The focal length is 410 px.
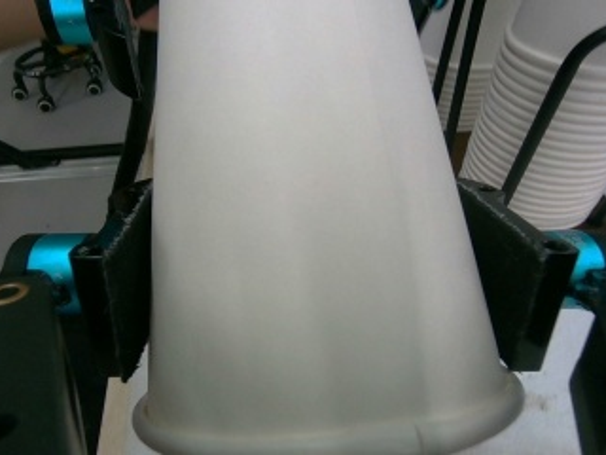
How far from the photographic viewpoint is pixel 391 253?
0.07 meters

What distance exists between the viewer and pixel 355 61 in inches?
2.95

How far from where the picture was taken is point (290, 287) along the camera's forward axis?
68 mm

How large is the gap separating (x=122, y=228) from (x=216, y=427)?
1.55 inches

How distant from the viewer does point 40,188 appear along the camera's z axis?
4.260 ft

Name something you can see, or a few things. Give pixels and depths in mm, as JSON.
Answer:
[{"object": "cup", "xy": [315, 236], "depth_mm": 69}]

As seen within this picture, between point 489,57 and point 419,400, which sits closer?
point 419,400

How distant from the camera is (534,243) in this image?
7.7 cm

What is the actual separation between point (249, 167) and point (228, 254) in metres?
0.01

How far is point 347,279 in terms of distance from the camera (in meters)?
0.07

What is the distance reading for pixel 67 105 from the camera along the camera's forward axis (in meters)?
1.71

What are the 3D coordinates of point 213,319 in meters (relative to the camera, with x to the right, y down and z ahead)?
(-0.015, 0.015, 0.068)

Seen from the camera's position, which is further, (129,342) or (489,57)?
(489,57)

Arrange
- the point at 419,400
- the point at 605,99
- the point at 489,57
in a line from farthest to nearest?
the point at 489,57 → the point at 605,99 → the point at 419,400

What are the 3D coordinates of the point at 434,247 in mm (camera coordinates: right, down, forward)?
(23, 3, 74)

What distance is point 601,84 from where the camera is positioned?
0.598 ft

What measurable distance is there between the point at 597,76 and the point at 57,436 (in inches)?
8.66

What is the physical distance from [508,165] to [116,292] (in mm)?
214
